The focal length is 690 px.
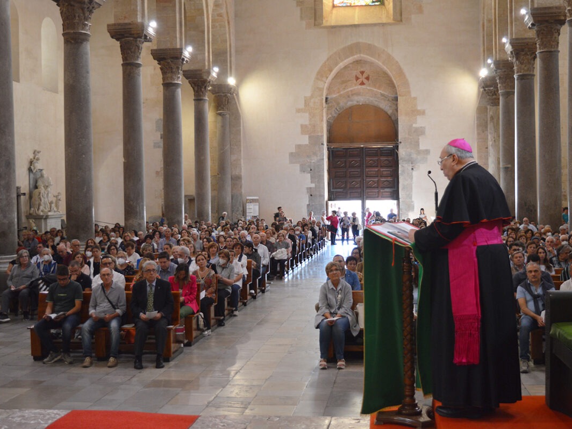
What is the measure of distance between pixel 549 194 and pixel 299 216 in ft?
49.0

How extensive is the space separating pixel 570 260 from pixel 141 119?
1242 centimetres

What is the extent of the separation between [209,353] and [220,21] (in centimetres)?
2303

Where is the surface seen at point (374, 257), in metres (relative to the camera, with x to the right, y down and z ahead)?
(0.66, 0.32, 5.07)

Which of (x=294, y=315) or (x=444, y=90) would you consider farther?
(x=444, y=90)

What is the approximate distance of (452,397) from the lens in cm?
428

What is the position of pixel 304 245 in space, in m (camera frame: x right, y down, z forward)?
(0.58, 0.98, 21.51)

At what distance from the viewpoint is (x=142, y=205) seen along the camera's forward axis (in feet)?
59.8

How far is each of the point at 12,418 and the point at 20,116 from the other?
61.5ft

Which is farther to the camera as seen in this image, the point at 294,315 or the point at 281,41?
the point at 281,41

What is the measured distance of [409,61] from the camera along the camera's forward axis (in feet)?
97.8

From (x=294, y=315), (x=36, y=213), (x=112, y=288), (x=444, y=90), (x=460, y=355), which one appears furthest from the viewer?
(x=444, y=90)

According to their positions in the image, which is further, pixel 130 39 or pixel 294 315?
pixel 130 39

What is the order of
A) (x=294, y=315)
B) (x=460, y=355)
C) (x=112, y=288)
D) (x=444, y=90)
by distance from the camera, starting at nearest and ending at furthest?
(x=460, y=355) → (x=112, y=288) → (x=294, y=315) → (x=444, y=90)

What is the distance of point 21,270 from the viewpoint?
1163cm

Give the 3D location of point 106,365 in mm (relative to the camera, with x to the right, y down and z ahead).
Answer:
(-2173, 1828, 8363)

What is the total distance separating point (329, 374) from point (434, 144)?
77.0ft

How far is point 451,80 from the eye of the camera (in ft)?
97.0

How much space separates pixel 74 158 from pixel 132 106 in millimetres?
3654

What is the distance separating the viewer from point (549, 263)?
10.2 metres

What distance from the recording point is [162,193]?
3011cm

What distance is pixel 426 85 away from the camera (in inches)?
1170

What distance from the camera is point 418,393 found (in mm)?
6638
